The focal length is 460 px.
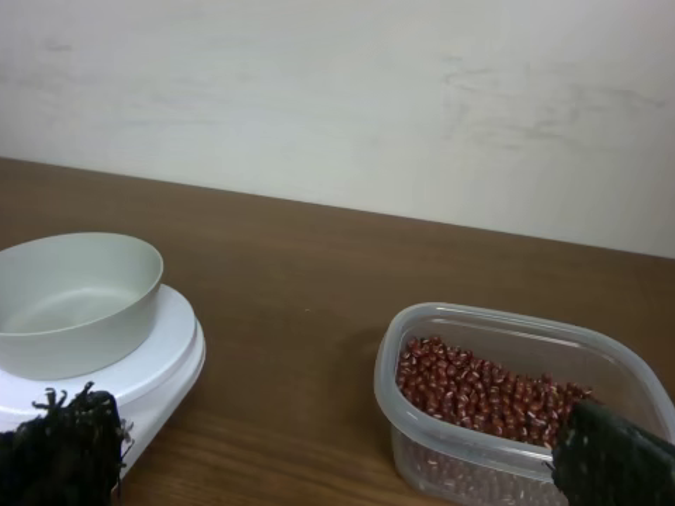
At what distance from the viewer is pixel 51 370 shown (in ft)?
0.876

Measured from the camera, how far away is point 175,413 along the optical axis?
31.1 centimetres

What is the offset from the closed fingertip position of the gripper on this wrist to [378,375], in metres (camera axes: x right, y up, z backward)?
(0.021, -0.033, -0.156)

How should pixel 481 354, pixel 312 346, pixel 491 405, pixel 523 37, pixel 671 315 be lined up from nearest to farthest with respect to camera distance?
1. pixel 491 405
2. pixel 481 354
3. pixel 312 346
4. pixel 671 315
5. pixel 523 37

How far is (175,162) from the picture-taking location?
2.192 ft

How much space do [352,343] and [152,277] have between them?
0.549ft

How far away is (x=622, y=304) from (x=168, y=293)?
17.44 inches

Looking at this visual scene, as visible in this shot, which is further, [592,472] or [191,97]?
[191,97]

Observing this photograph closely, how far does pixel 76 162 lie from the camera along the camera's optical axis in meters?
0.708

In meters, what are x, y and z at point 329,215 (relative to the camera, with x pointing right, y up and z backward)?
(-0.010, 0.050, -0.612)

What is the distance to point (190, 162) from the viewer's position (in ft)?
2.171

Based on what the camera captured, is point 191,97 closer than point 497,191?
No

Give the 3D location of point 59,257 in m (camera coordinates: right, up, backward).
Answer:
(-0.204, -0.004, -0.338)

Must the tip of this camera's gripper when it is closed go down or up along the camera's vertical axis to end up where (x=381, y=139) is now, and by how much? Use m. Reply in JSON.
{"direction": "up", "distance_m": 0.180}

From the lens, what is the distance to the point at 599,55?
485 millimetres

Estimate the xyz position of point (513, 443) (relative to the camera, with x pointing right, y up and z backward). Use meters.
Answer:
(0.085, -0.092, -0.217)

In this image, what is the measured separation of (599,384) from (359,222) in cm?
36.1

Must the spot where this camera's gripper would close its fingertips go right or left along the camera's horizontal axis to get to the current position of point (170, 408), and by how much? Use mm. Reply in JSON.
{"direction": "left", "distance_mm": 110}

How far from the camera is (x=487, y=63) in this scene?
0.516m

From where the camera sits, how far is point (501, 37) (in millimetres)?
500

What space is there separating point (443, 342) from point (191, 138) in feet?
1.595

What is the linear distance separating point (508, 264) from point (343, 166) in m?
0.245

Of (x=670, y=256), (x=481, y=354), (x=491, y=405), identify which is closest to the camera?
(x=491, y=405)

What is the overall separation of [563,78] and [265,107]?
0.361m

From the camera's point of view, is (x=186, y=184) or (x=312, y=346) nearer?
(x=312, y=346)

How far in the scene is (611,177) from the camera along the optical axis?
21.15 inches

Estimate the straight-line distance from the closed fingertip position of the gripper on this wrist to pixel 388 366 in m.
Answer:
0.167
